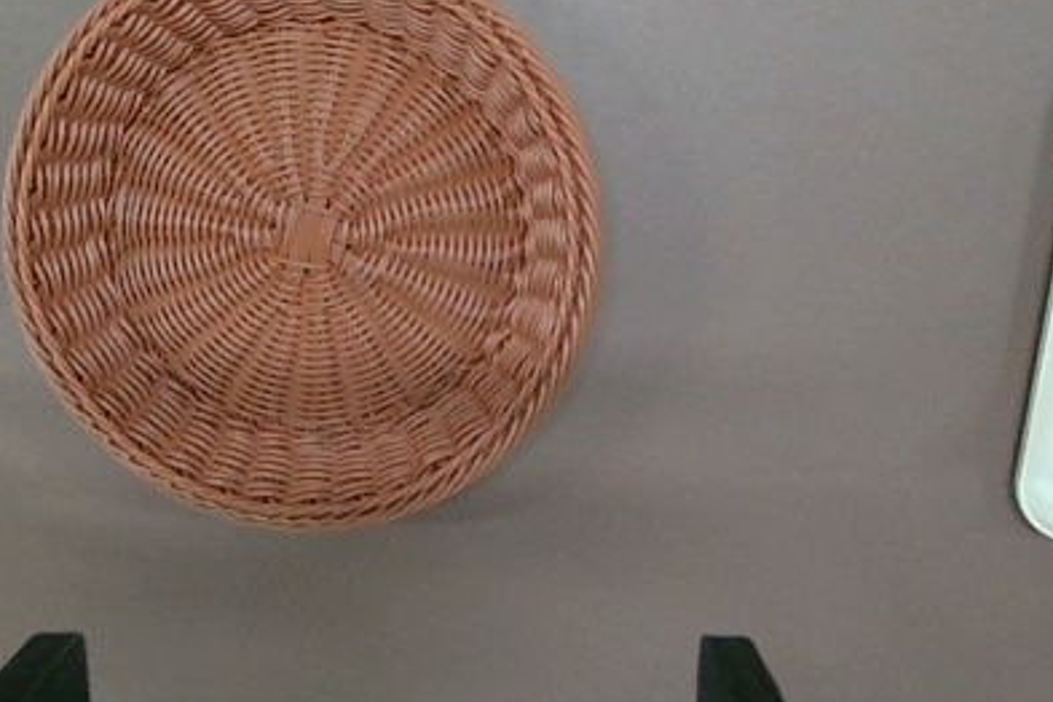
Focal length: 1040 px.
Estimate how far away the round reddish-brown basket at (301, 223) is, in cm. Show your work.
Physical size ≈ 29.0 cm
Edge pixels: (32, 93), (569, 361)
Size in pixels = √((569 − 32)² + (361 − 93)²) = 600 px
Depth = focal length × physical size ÷ size in pixels = 1040 × 29.0 ÷ 600 = 50.3 cm
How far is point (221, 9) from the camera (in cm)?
51.3
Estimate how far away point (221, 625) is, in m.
0.601
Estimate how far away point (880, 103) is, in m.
0.543
